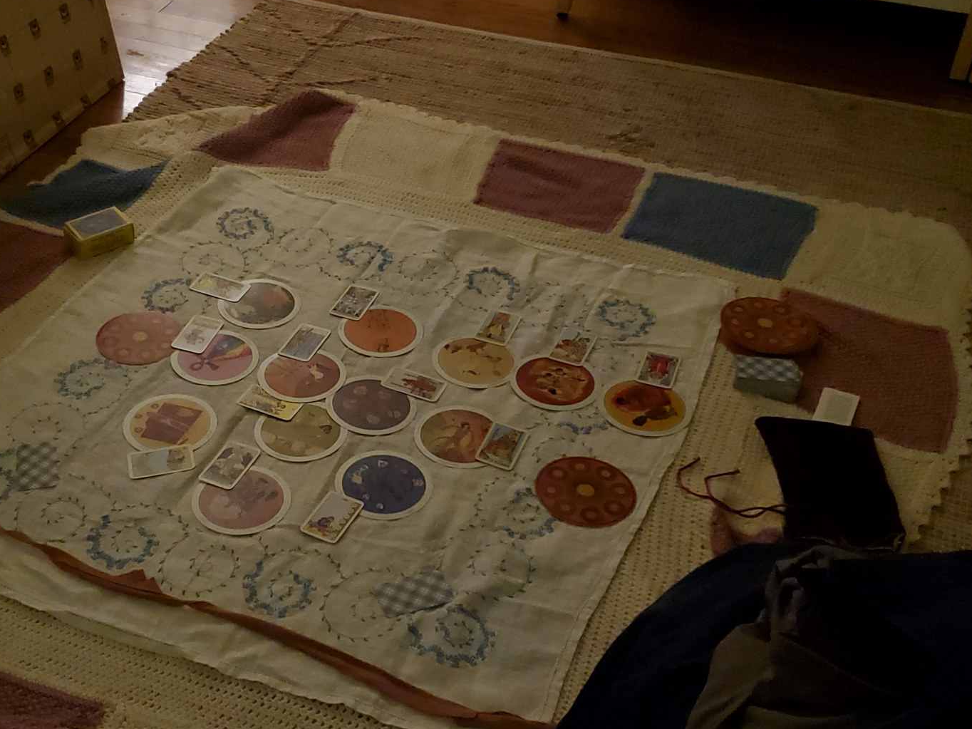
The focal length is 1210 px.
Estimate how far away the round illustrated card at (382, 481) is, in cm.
150.5
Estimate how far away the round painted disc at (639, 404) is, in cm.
160.0
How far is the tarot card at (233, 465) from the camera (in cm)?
153.3
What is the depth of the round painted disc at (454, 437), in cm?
156.7
